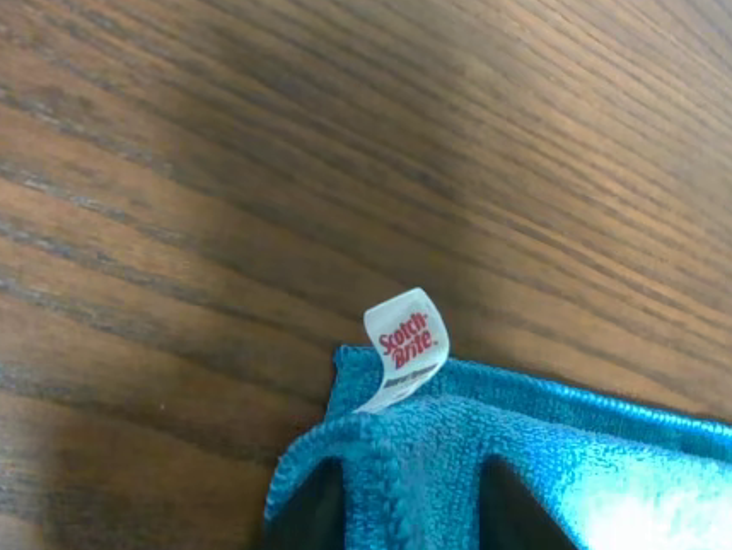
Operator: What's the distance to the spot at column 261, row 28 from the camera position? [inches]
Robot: about 5.1in
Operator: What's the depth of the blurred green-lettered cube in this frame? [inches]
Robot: not visible
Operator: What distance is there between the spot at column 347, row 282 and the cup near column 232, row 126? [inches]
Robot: not in view
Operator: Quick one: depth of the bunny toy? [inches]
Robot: no bunny toy in this image
